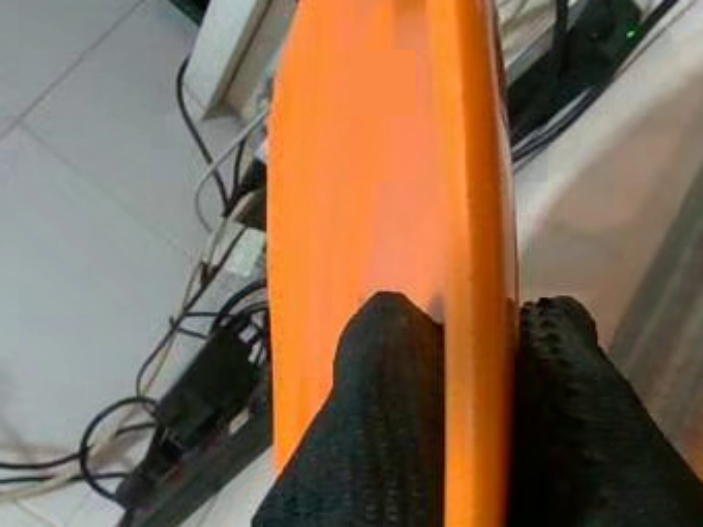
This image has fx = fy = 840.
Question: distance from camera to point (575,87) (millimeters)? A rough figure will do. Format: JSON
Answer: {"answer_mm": 451}

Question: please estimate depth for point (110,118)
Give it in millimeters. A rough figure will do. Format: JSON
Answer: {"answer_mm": 836}

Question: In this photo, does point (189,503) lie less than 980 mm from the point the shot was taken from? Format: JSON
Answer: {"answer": true}

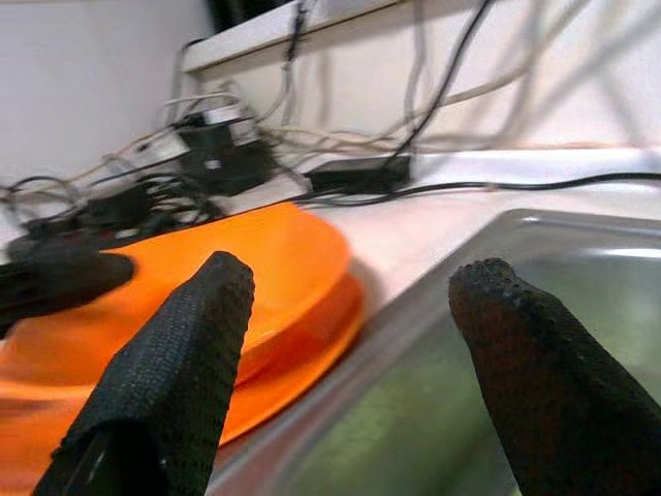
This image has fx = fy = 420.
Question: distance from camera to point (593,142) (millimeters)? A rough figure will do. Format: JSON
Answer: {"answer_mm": 369}

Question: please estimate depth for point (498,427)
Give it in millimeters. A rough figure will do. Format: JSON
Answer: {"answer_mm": 81}

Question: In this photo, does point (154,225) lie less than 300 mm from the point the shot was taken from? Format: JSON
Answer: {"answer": false}

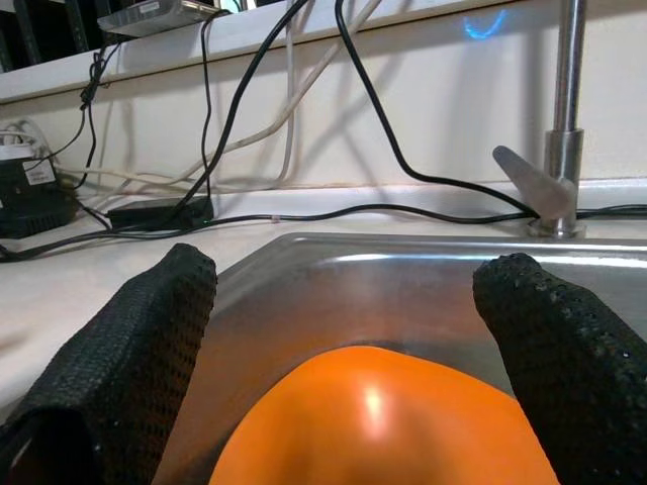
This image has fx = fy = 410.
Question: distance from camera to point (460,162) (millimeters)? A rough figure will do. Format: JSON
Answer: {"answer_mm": 415}

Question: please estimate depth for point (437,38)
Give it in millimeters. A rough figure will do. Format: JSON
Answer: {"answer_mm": 387}

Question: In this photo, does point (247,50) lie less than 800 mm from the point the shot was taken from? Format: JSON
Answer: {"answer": true}

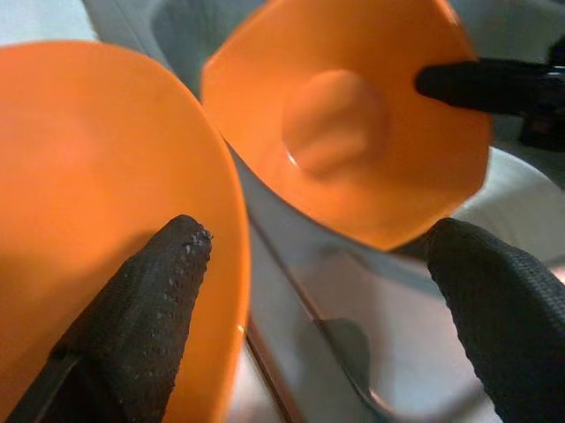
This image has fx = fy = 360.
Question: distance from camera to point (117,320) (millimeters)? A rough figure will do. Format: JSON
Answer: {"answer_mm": 61}

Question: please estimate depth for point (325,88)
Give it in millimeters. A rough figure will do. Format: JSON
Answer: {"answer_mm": 287}

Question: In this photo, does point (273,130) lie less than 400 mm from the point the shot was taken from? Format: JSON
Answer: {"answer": true}

